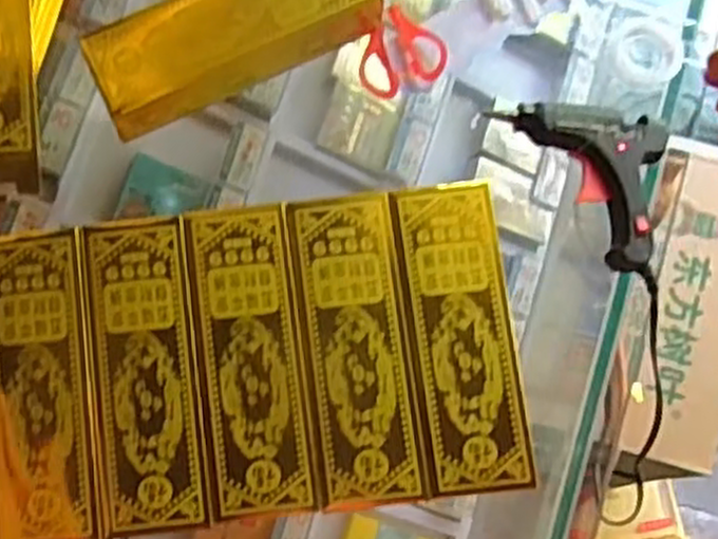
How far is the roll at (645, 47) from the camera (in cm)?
54.5
